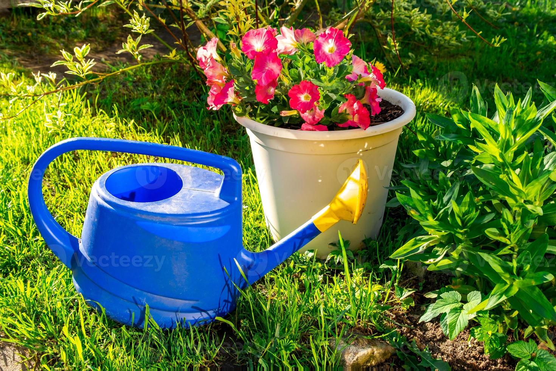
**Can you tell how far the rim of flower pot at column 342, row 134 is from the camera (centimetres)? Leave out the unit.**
129.4

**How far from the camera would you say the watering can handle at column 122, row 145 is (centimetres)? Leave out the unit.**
112.0

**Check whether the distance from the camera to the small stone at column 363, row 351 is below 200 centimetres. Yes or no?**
Yes

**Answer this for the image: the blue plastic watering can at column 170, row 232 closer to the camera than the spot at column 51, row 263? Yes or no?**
Yes

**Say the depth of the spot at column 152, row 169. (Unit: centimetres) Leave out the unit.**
123.0

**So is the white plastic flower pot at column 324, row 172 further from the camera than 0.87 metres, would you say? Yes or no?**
Yes

